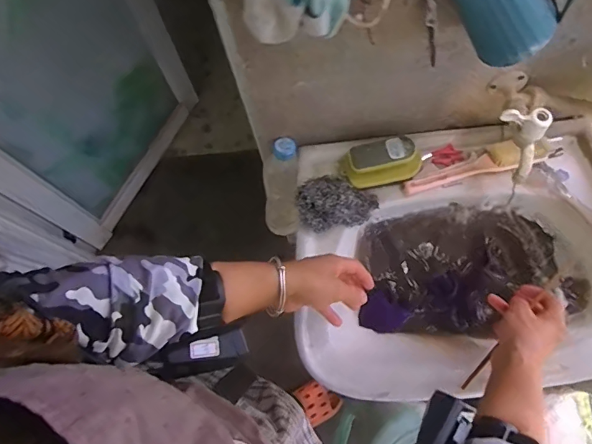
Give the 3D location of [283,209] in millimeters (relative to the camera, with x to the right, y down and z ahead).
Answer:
(-20, -21, 754)

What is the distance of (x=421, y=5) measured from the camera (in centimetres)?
43.1

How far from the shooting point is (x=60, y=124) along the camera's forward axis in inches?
41.94

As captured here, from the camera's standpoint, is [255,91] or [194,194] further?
[194,194]

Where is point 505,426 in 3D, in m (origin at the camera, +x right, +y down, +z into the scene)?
(0.185, 0.180, 0.382)

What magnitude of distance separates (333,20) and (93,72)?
83.4 cm

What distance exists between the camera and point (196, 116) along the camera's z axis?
157.8cm

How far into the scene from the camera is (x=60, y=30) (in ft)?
3.042

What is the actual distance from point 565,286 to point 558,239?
7.2 centimetres

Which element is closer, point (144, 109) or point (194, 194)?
point (144, 109)

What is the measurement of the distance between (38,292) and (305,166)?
421 mm

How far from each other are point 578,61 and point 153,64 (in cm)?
106.6

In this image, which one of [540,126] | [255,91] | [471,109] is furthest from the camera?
[471,109]

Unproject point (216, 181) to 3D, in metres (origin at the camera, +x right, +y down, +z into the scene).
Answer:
(-0.266, -0.137, 1.502)

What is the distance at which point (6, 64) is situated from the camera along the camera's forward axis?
862 millimetres

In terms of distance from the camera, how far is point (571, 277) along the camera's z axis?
24.40 inches

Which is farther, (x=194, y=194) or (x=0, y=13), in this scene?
(x=194, y=194)

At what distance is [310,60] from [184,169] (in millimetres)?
1088

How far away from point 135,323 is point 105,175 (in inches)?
41.22

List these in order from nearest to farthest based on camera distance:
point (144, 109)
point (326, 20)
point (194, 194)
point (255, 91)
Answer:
1. point (326, 20)
2. point (255, 91)
3. point (144, 109)
4. point (194, 194)

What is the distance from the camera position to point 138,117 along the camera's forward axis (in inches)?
51.18

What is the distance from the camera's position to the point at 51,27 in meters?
0.914

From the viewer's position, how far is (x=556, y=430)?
0.939 meters
